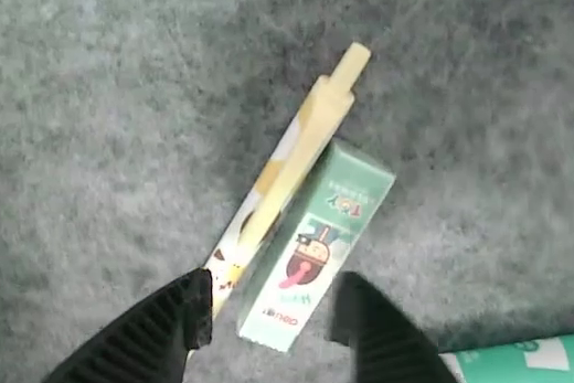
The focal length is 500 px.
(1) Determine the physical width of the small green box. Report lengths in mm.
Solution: 20 mm.
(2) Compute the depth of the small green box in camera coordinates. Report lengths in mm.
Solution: 123 mm.
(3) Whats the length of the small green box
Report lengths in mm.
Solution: 59 mm.
